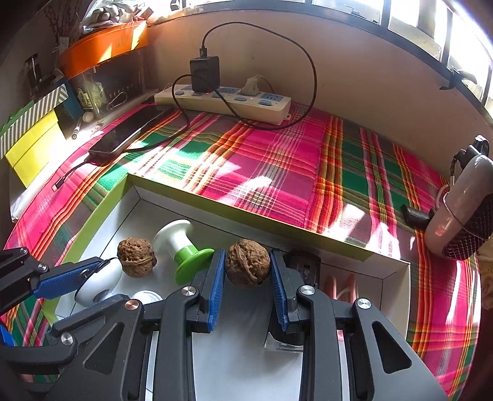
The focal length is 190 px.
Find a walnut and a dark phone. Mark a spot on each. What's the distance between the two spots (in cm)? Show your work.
Walnut: pixel (247, 261), depth ≈ 10.4 cm
Dark phone: pixel (110, 146), depth ≈ 20.7 cm
Gap across the image ≈ 22.2 cm
Depth gap = 20.7 - 10.4 = 10.3 cm
Total distance = sqrt(gap across the image^2 + depth gap^2) = sqrt(22.2^2 + 10.3^2) = 24.5 cm
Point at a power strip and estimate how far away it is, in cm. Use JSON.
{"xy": [266, 107], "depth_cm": 24.8}
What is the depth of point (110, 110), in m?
0.33
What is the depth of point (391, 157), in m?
0.24
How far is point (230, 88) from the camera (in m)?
0.30
